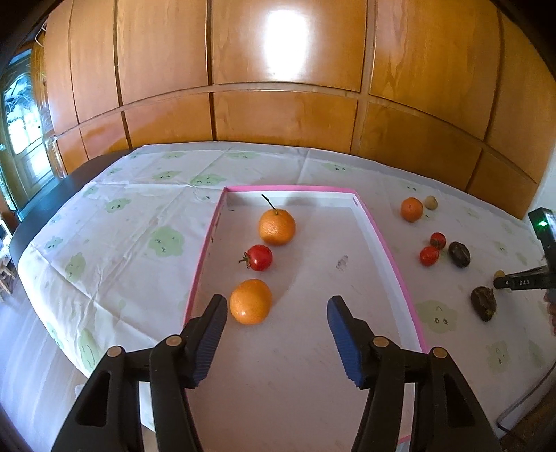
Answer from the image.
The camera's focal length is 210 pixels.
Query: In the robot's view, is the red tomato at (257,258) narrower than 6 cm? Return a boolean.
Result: True
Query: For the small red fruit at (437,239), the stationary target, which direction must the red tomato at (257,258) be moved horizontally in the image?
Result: right
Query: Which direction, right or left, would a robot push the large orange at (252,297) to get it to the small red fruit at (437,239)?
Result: right
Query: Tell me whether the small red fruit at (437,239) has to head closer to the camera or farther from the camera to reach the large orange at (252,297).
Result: closer
